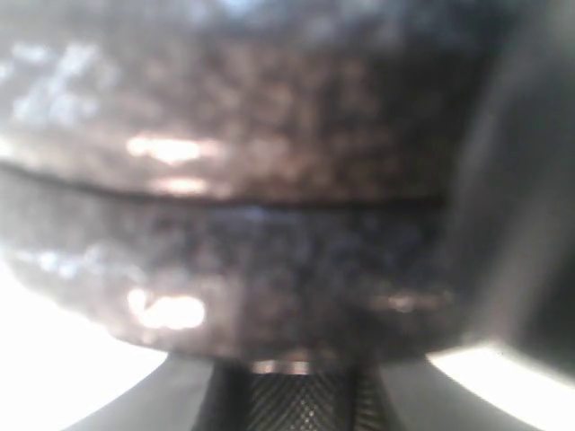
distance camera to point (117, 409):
6.4 centimetres
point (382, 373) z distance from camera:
7.4 centimetres
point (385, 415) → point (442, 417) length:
0.8 centimetres
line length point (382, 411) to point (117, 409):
3.8 centimetres
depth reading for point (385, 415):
6.2 centimetres
